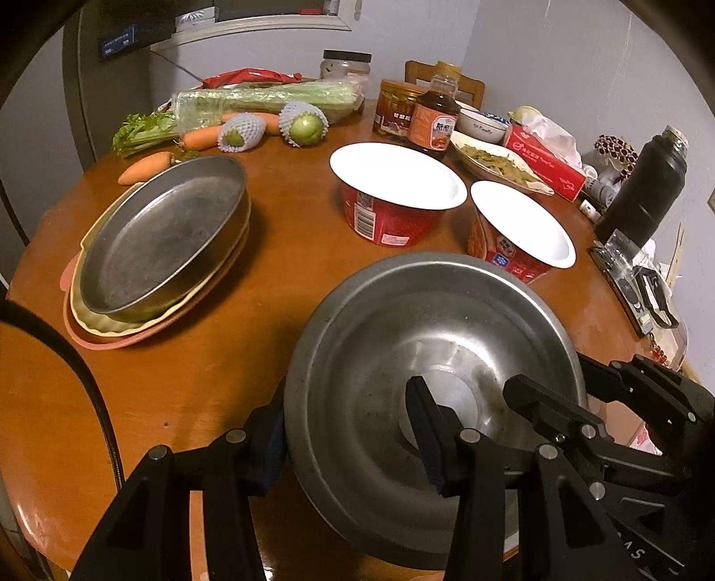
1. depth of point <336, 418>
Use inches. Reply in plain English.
The depth of point <336, 418> is 4.6 inches.
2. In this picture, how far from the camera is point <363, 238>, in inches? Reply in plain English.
Point <363, 238> appears at a camera distance of 8.4 inches.
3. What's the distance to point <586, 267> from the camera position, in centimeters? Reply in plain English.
Seen from the camera, point <586, 267> lies at a depth of 26.7 centimeters.
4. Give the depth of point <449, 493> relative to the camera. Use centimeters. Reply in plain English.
The depth of point <449, 493> is 6.3 centimeters.
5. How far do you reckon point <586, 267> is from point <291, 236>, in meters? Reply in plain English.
Measured point to point, point <586, 267> and point <291, 236> are 0.365 meters apart.
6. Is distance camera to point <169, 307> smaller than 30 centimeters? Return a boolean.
true
